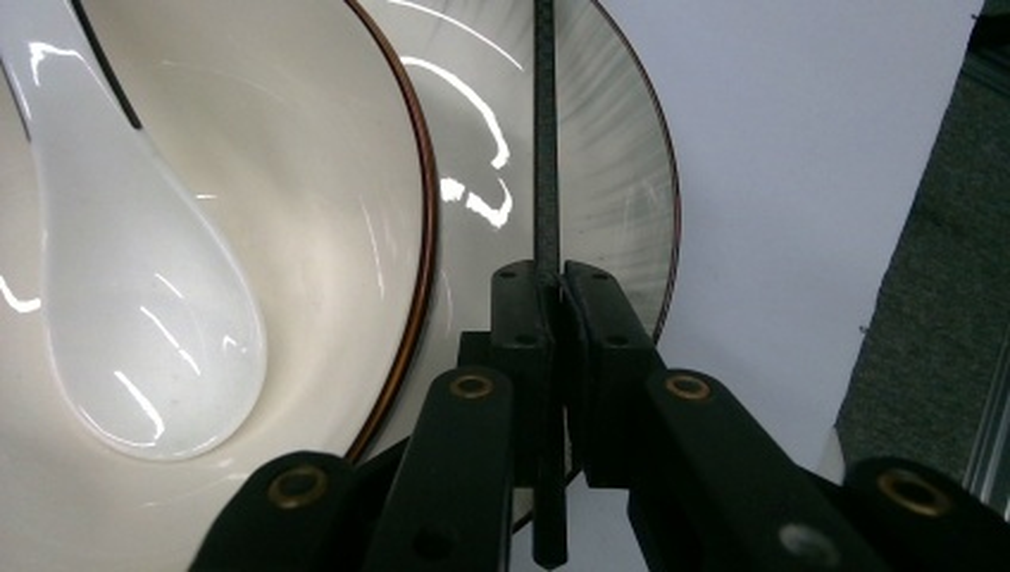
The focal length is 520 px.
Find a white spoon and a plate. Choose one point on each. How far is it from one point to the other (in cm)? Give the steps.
White spoon: at (148, 303), depth ≈ 10.8 cm
Plate: at (265, 84), depth ≈ 11.0 cm
Difference in the image plane ≈ 5.3 cm
Depth difference = 11.0 - 10.8 = 0.2 cm
Straight-line distance = sqrt(difference in the image plane^2 + depth difference^2) = sqrt(5.3^2 + 0.2^2) = 5.3 cm
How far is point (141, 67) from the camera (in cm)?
10.3
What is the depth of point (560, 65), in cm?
13.9
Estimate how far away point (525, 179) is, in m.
0.141
